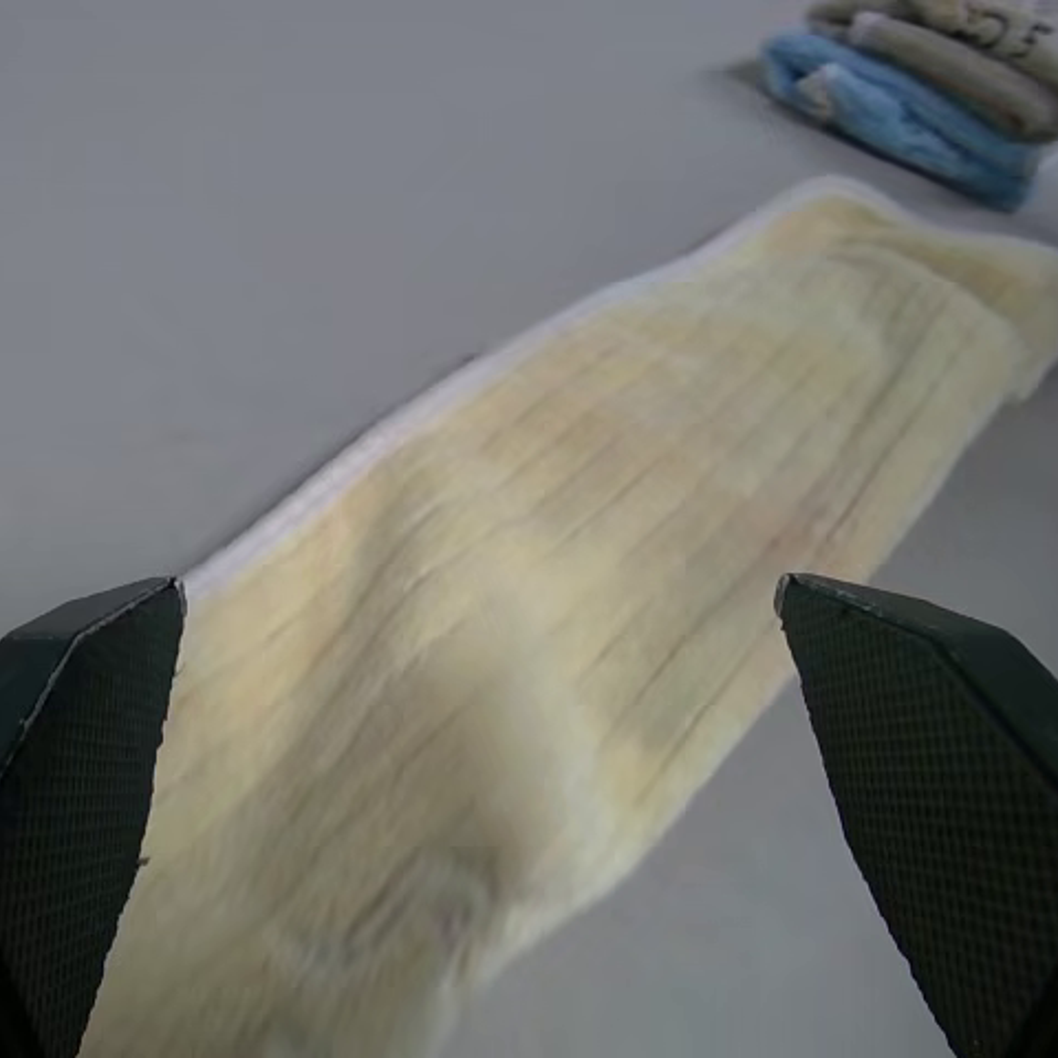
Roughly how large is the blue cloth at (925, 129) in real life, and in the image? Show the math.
Real size ≈ 16.6 cm
Edge pixels: (765, 49), (1031, 182)
Size in the image = √((1031 − 765)² + (182 − 49)²) = 297 px
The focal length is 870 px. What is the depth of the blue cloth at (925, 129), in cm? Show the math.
Depth = focal length × real size ÷ size in the image = 870 × 16.6 ÷ 297 = 48.6 cm
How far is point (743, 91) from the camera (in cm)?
51.5
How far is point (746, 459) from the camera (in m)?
0.252
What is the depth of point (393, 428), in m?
0.246
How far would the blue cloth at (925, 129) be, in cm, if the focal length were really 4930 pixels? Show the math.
Depth = focal length × real size ÷ size in the image = 4930 × 16.6 ÷ 297 = 275.5 cm
